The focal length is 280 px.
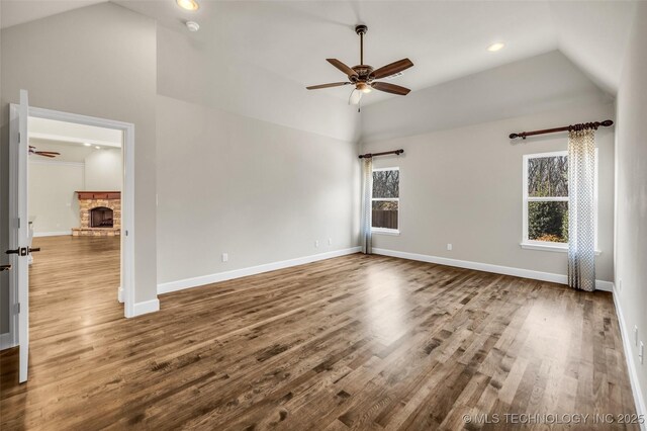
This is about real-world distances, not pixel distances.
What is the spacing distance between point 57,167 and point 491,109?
530 inches

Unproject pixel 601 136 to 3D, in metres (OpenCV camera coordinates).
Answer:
(4.02, -1.15, 4.07)

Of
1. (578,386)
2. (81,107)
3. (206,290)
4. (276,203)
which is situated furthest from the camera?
(276,203)

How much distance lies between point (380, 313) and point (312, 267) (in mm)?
2425

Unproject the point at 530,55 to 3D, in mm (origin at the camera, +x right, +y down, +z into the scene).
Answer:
(3213, -2490, 4363)

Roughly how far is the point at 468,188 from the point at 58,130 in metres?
10.9

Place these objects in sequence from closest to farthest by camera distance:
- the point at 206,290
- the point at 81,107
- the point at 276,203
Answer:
the point at 81,107
the point at 206,290
the point at 276,203

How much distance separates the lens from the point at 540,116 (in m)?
4.57

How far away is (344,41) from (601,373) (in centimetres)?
438

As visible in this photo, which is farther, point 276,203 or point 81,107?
point 276,203

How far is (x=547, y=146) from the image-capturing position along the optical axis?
4.54m

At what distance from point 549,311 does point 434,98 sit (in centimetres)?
415

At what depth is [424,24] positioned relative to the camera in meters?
3.50

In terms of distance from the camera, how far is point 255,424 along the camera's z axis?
1634 mm

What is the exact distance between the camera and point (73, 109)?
283 centimetres

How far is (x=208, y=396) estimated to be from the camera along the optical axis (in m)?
1.87

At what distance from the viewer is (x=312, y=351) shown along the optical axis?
2447 mm

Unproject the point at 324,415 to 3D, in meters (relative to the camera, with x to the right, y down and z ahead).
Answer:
(0.00, 1.21, 1.71)

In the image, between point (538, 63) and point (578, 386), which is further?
point (538, 63)

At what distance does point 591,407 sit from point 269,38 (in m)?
4.80

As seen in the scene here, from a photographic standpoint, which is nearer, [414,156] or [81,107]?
[81,107]

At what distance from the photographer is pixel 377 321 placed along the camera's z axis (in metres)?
3.08

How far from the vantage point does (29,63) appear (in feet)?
8.54
